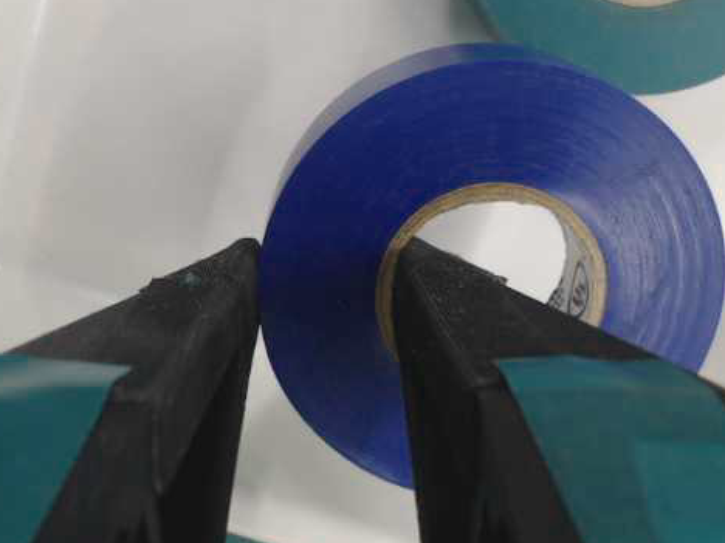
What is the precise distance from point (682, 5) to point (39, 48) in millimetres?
132

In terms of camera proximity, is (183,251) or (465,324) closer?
(465,324)

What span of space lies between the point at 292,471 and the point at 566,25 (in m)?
0.102

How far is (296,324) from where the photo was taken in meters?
0.139

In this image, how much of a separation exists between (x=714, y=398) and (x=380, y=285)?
0.053 meters

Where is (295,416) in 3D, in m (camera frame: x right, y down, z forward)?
(-0.015, 0.031, 0.214)

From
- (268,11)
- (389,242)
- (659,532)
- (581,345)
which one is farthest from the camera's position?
(268,11)

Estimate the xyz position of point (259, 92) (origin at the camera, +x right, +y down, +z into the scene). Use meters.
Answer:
(-0.022, -0.039, 0.209)

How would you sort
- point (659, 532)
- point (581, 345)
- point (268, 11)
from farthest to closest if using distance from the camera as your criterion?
point (268, 11)
point (581, 345)
point (659, 532)

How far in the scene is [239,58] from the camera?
20.8 cm

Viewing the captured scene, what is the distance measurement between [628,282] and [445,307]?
0.028 metres

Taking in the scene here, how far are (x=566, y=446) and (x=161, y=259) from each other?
13.9 cm

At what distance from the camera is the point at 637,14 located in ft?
0.624

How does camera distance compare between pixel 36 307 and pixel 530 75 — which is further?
pixel 36 307

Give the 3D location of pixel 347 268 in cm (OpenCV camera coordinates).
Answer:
(-0.2, 0.0, 13.7)

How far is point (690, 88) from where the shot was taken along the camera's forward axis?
211 millimetres

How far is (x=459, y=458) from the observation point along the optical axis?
0.341ft

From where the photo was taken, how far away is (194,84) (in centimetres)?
20.9

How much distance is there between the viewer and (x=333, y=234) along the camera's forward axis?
13.6cm

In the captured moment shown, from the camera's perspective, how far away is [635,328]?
0.460ft

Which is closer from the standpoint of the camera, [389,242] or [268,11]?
[389,242]

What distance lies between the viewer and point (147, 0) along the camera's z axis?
0.206 m
